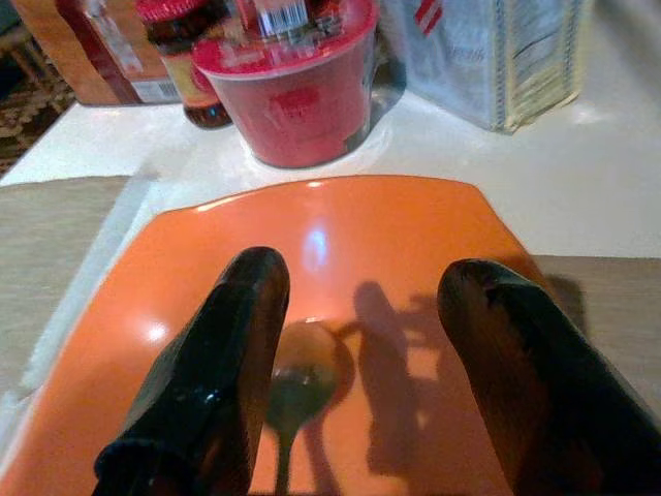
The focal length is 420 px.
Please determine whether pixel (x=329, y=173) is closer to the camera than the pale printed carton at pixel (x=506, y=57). no
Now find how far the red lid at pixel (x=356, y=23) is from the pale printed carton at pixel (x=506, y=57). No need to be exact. 91 mm
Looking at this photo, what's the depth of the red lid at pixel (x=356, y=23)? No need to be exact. 253 mm
